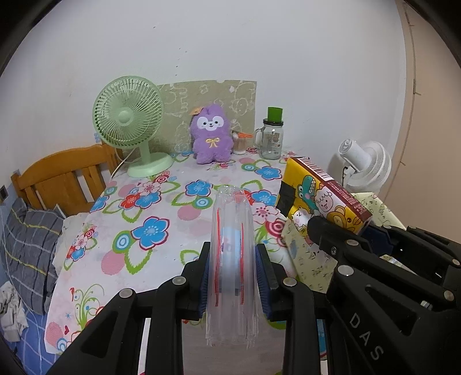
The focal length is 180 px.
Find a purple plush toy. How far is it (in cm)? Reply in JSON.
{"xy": [210, 130], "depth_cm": 54.9}
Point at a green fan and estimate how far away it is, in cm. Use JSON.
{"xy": [128, 107], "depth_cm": 35.0}
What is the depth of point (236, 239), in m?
0.102
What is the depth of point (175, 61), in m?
0.464
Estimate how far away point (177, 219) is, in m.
0.364
